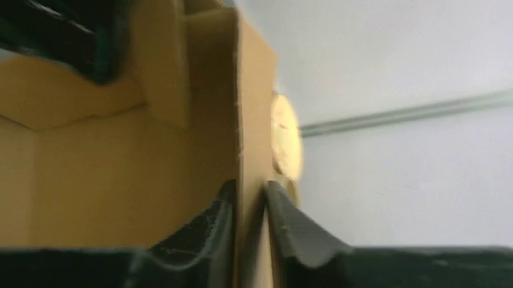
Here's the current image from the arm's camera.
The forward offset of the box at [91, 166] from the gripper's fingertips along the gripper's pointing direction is 40 mm.
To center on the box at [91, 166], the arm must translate left.
